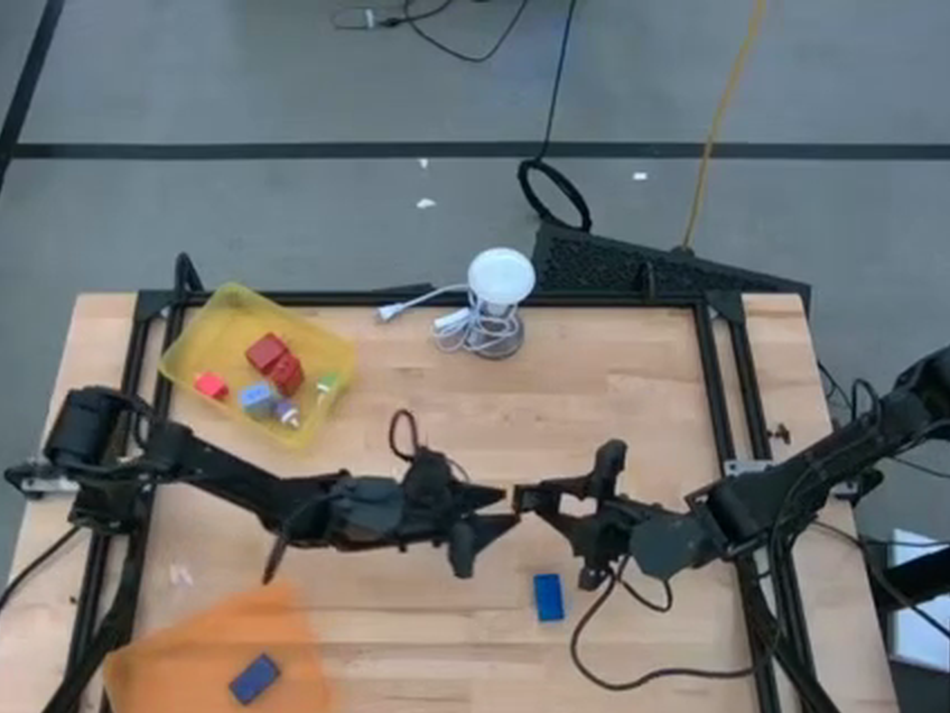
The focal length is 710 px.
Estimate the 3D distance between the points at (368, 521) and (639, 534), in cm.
30.2
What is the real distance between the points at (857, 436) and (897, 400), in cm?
4.9
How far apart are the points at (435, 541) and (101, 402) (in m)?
0.393
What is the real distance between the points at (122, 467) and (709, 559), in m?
0.615
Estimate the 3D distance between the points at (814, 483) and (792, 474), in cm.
2.2
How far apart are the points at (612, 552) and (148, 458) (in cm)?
49.1
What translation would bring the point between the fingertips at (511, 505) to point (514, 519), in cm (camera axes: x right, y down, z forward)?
-0.1, 1.2, -3.0
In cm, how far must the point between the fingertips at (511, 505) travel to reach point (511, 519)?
3.4
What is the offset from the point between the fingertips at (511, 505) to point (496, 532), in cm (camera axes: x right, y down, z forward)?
-2.3, 2.6, -3.6
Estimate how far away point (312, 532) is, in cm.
79.7
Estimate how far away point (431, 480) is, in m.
0.798
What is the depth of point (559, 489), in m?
0.848
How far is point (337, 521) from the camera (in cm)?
78.3
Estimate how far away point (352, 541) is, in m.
0.806
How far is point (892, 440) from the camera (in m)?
0.688
